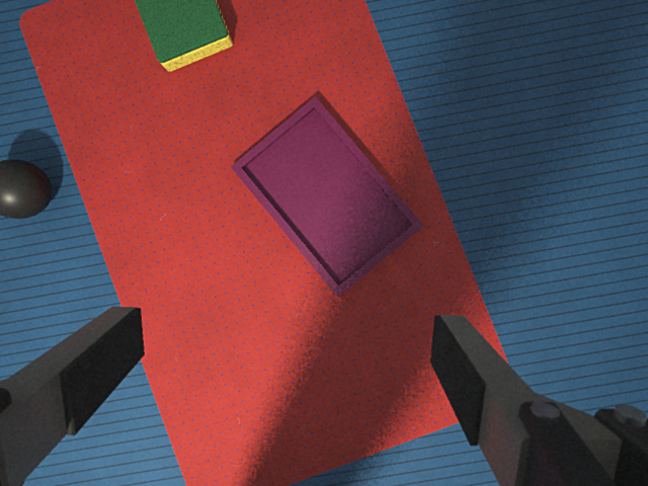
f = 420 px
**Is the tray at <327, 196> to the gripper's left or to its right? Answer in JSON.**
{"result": "right"}

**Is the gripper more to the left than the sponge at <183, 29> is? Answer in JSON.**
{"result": false}

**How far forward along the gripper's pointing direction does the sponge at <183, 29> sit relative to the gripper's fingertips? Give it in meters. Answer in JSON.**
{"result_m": 0.330}

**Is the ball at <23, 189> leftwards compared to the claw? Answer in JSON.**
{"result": true}

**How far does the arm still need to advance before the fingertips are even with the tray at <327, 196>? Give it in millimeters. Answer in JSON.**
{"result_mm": 307}

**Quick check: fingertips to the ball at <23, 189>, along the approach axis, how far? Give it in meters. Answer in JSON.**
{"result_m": 0.272}

